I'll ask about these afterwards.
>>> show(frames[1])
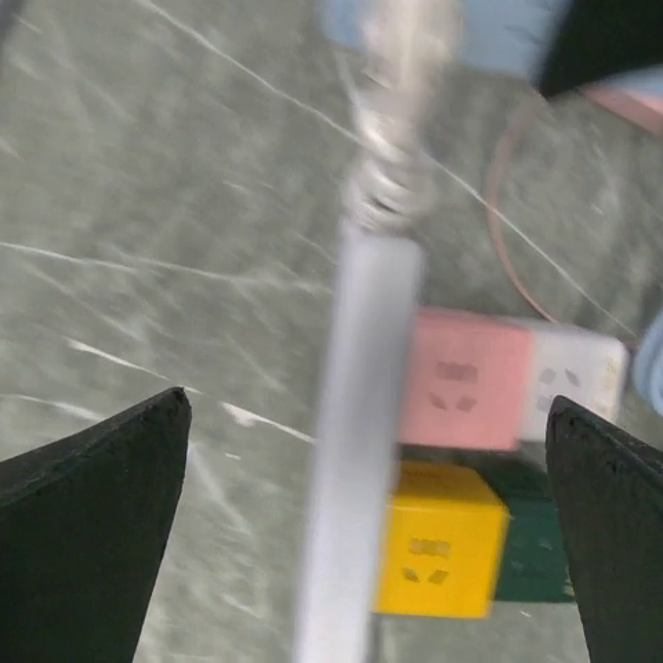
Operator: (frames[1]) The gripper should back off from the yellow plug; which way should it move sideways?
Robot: left
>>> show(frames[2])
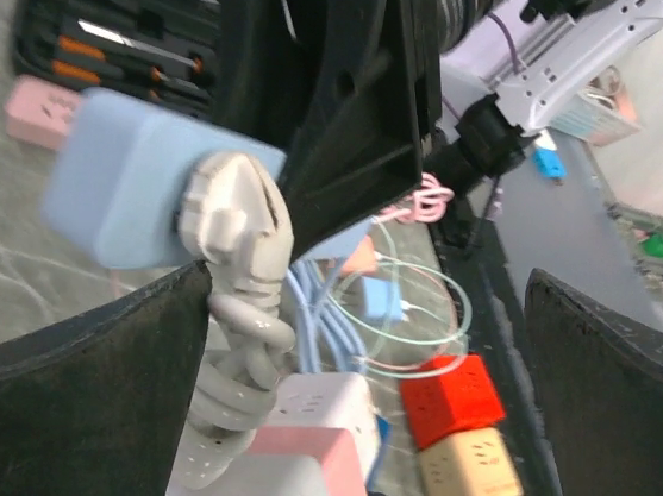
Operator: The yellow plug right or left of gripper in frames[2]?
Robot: right
